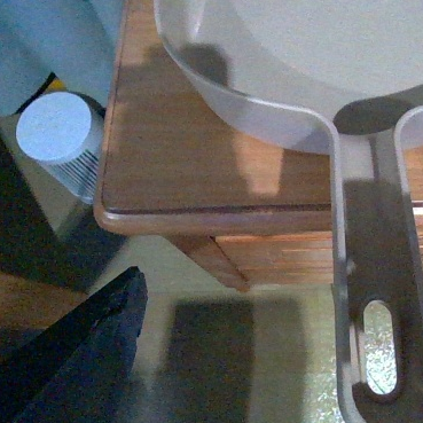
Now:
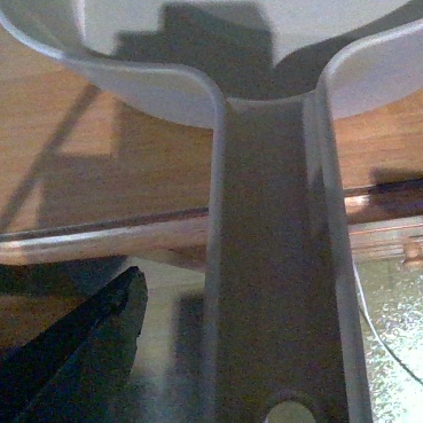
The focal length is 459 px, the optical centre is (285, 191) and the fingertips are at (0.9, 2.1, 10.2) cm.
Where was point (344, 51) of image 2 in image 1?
[410, 112]
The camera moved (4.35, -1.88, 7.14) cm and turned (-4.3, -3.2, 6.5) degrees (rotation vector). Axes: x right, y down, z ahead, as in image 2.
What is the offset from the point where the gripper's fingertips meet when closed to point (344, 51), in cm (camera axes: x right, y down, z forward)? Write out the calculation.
In image 1: (410, 112)
Lens distortion: small
With the camera's turn undone = (410, 112) rotated by (4.3, 3.2, -6.5) degrees = (428, 59)
Disparity in x = 428 − 344 = 84 px
Pixels from centre = 428 − 285 = 143 px
Depth = (focal length × move right − pixels from centre × move ahead) ÷ disparity = (459 × 4.35 − 143 × 7.14) ÷ 84 = (1996.65 − 1021.02) ÷ 84 = 975.63 ÷ 84 = 11.6 cm
Right of the camera = (x − centre x) × depth ÷ focal length = (344 − 285) × 11.6 ÷ 459 = 1.5 cm
Down from the camera = (y − centre y) × depth ÷ focal length = (51 − 191) × 11.6 ÷ 459 = -3.5 cm
From the fingertips = (right, down, depth) − fingertips = (1.5, -3.5, 11.6) − (0.9, 2.1, 10.2) = (0.6, -5.6, 1.4) cm
Between the fingers? no
